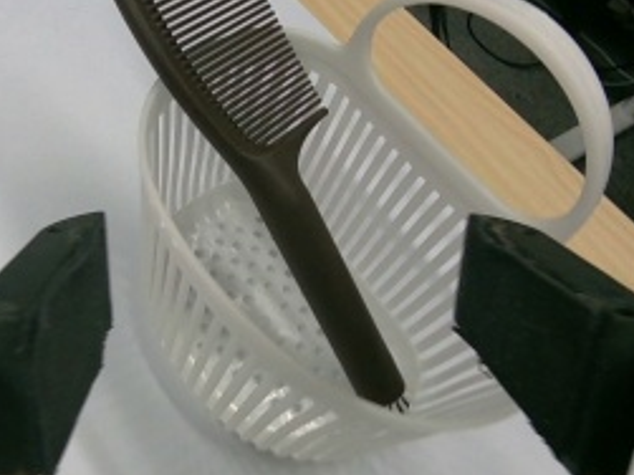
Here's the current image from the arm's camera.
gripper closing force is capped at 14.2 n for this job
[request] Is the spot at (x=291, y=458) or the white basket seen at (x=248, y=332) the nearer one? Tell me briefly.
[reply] The white basket seen at (x=248, y=332), I think.
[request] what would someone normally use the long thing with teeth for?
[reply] it's normally used for combing and untangling hair.
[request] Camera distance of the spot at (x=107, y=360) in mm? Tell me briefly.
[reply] Looks like 203 mm.
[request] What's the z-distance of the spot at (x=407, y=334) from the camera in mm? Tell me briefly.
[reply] Somewhere near 227 mm.
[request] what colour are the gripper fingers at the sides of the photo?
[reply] black
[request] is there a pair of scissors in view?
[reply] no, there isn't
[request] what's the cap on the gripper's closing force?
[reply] 14.2 n
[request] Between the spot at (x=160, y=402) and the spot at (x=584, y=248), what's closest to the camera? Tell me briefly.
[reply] The spot at (x=160, y=402) sits closer.
